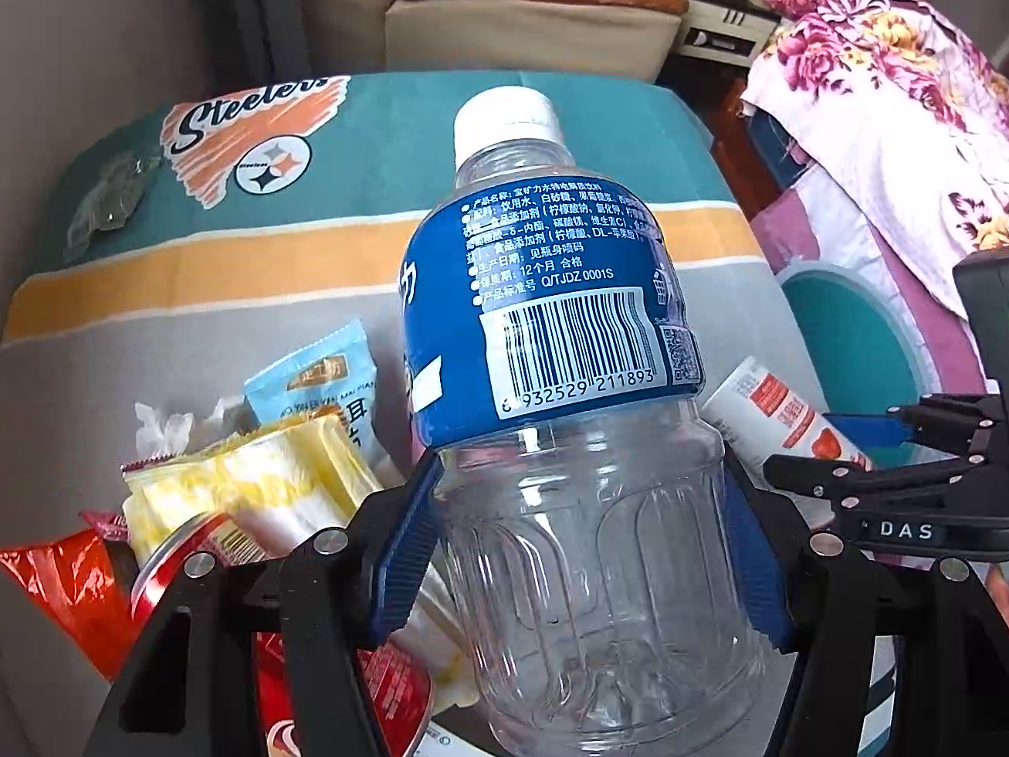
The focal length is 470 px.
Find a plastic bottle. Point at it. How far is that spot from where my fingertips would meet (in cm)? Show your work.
Where the fingertips would meet: pixel (575, 456), depth ≈ 13.1 cm
Plastic bottle: pixel (617, 651), depth ≈ 8.2 cm
Forward = object depth − fingertip depth = 8.2 − 13.1 = -4.9 cm
Right of the fingertips ≈ 0.9 cm
Down from the fingertips ≈ 3.2 cm
Straight-line distance = √(forward² + right² + down²) = √((-4.9)² + 0.9² + 3.2²) = 5.9 cm
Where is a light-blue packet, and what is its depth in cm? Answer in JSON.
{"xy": [333, 368], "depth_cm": 19.5}
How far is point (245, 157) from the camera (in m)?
0.265
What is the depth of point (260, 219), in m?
0.248
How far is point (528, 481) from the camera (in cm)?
9.0
